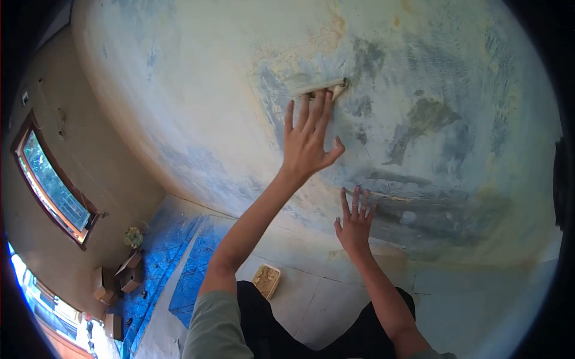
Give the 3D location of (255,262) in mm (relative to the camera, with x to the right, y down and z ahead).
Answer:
(-154, 407, 877)

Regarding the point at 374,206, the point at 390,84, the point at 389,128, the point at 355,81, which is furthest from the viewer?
the point at 374,206

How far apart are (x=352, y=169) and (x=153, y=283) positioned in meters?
1.54

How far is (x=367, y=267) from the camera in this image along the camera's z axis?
354 mm

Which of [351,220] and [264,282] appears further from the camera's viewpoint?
[264,282]

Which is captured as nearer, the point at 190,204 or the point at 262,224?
the point at 262,224

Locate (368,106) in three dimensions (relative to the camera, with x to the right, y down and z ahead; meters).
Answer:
(0.142, -0.132, 0.271)

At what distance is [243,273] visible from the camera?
34.07 inches

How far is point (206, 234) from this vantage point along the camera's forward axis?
3.714 feet

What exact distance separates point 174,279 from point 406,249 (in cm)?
130.0

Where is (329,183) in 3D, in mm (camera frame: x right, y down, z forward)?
(118, 1, 479)

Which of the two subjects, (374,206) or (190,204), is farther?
(190,204)

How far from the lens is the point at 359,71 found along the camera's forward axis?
23.2cm

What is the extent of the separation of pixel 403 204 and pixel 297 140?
1.039 ft

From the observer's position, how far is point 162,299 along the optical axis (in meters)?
0.87

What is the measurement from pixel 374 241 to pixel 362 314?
0.28m

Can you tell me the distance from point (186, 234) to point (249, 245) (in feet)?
3.69

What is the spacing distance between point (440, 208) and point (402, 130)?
0.25 m

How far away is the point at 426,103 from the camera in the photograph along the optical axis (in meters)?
0.21

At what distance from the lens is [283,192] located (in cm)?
34.7

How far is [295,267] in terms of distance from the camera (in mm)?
786

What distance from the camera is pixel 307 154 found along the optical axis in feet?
1.07

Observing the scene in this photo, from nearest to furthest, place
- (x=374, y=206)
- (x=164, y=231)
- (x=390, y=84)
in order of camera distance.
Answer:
1. (x=390, y=84)
2. (x=374, y=206)
3. (x=164, y=231)
